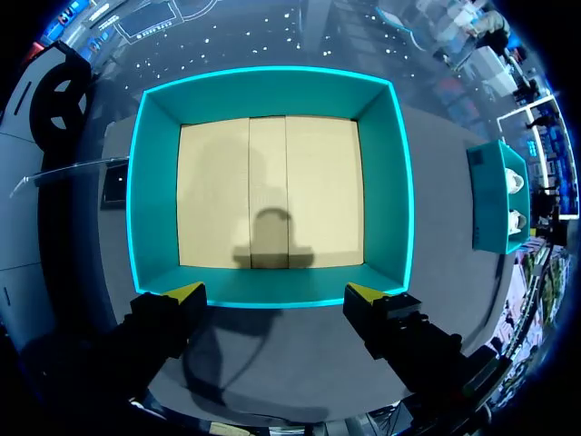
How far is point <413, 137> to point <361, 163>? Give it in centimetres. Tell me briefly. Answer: 17 centimetres
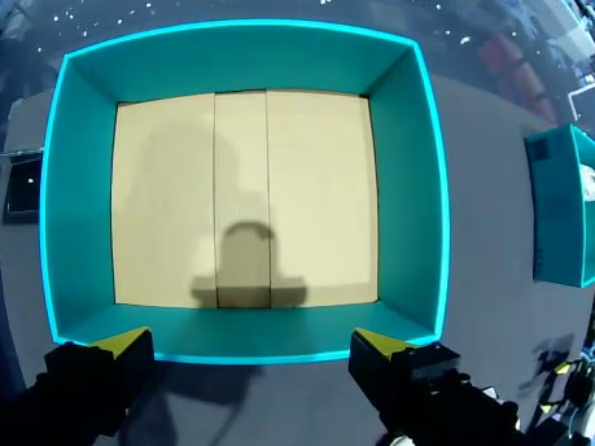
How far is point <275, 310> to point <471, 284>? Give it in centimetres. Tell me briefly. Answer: 33 centimetres
